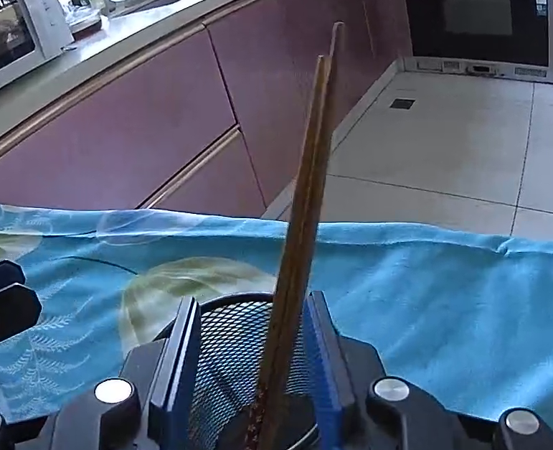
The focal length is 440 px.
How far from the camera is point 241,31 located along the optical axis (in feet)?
3.832

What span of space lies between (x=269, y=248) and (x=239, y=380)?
153mm

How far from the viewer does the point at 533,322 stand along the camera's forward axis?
244 millimetres

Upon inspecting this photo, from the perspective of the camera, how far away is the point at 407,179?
1.575 metres

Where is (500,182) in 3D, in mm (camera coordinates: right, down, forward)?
(807, -141, 1430)

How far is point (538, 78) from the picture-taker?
1.863 meters

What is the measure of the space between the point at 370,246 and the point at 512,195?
1.284 m

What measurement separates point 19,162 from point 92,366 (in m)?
0.579

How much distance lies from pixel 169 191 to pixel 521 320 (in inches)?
36.49

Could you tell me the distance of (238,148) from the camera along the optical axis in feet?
4.124

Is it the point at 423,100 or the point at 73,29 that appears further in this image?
the point at 423,100

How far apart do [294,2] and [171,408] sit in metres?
1.511

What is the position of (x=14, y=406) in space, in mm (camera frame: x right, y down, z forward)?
(-202, 146, 281)

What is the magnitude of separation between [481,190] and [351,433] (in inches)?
60.40

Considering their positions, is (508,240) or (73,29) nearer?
(508,240)

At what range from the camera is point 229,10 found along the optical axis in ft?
3.631

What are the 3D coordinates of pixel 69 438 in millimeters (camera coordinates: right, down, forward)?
(-35, 38, 64)

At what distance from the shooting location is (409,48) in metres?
2.171

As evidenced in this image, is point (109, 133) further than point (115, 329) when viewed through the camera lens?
Yes

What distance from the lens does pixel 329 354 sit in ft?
0.311

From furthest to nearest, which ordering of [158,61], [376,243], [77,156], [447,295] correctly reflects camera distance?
[158,61], [77,156], [376,243], [447,295]

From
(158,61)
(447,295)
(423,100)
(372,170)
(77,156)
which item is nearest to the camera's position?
(447,295)

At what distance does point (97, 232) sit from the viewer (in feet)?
1.393
